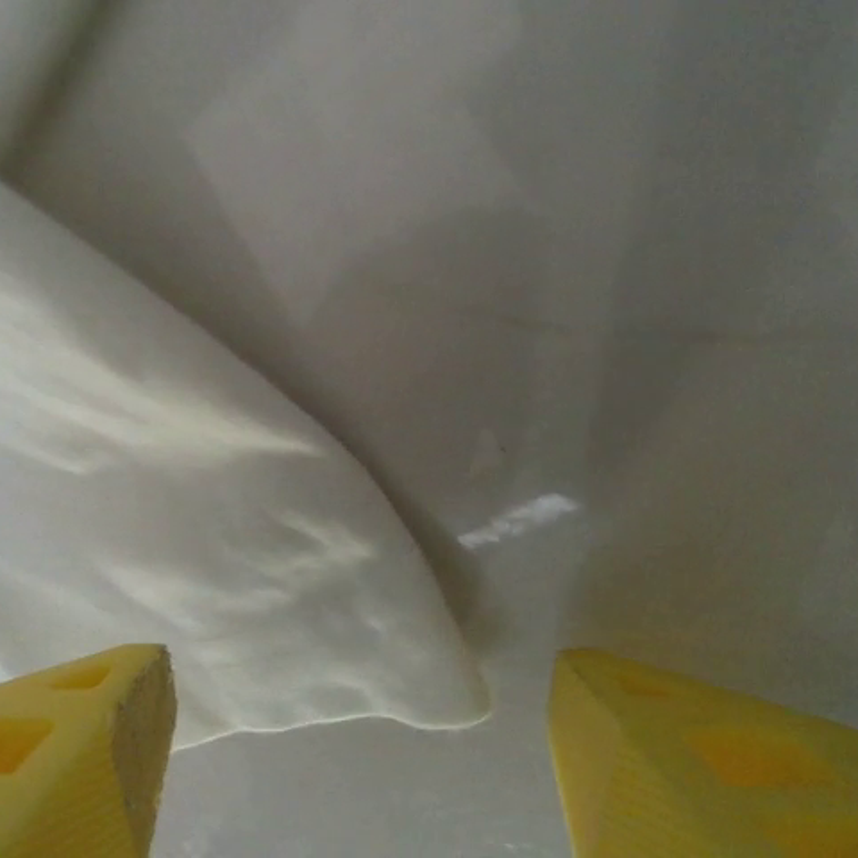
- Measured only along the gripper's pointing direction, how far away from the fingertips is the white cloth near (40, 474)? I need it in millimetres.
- About 28 mm, forward only.
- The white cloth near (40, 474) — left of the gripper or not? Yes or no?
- Yes
